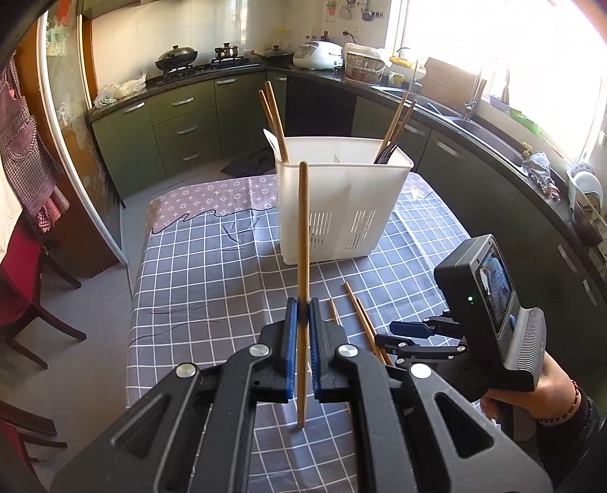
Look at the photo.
**How far is it from the surface at 264,330 over to the surface at 242,335? Roughly is fine.**
18 centimeters

**What is the distance between the camera and the surface at 335,99? Roughly is fine.**
102 centimeters

**For this image, determine the depth of the surface at 242,335. Roughly is fine.**
25 centimeters

**The surface at 264,330 — depth? Roughly is fine.**
10 centimeters

**What's the camera's distance to the surface at 364,296? Roughly is fine.**
30 centimeters

**camera to the surface at 181,209 distance pls
Roughly is fine.**
39 centimeters

